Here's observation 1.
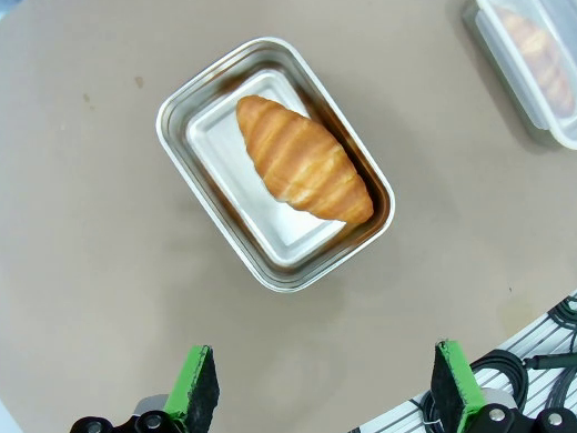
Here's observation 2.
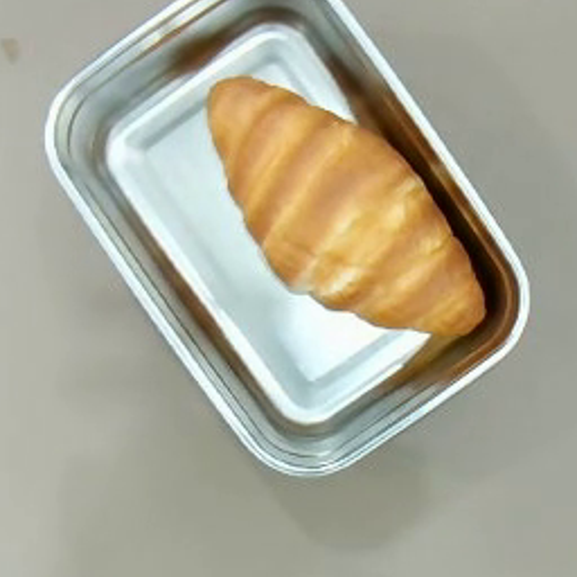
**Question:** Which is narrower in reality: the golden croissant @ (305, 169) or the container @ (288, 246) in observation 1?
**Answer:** the golden croissant

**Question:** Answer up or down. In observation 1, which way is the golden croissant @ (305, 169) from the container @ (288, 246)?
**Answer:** up

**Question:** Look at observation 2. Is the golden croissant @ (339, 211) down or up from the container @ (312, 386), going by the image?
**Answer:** up

